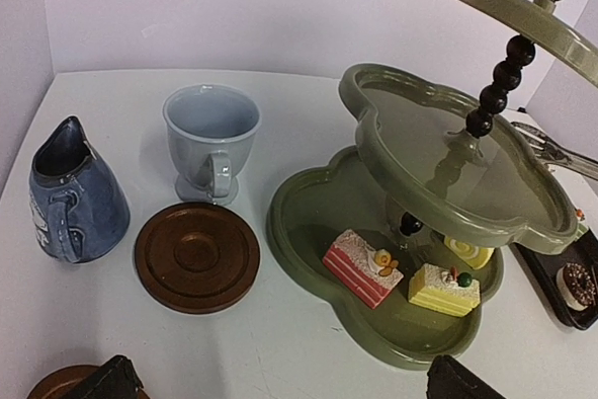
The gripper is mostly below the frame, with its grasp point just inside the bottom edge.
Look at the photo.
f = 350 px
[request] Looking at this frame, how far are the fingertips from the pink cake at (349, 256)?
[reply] 8.0 inches.
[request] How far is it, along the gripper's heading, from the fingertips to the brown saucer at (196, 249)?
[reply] 7.3 inches.
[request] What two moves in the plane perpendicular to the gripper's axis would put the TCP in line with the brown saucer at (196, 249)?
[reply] Left by 3.0 inches, down by 2.9 inches.
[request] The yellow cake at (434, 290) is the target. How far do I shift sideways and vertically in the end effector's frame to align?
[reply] Right by 5.3 inches, down by 4.2 inches.
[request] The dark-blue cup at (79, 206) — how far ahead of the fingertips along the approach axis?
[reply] 5.6 inches.
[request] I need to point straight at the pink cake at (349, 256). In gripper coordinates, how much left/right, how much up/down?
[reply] Right by 2.1 inches, down by 3.0 inches.
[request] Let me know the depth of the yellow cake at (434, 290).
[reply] 11.2 inches.
